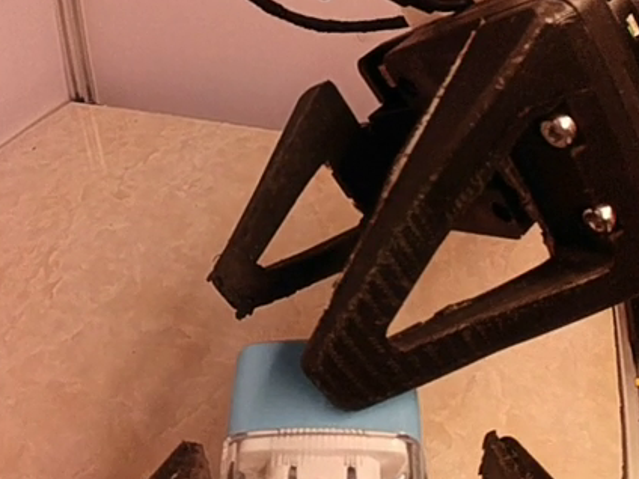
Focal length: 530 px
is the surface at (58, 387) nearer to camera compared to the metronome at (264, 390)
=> no
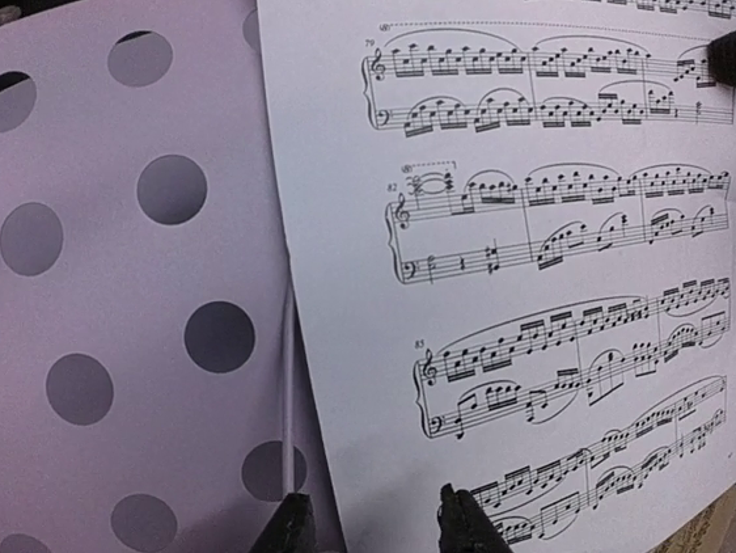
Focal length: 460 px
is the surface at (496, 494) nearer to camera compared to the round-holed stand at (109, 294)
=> no
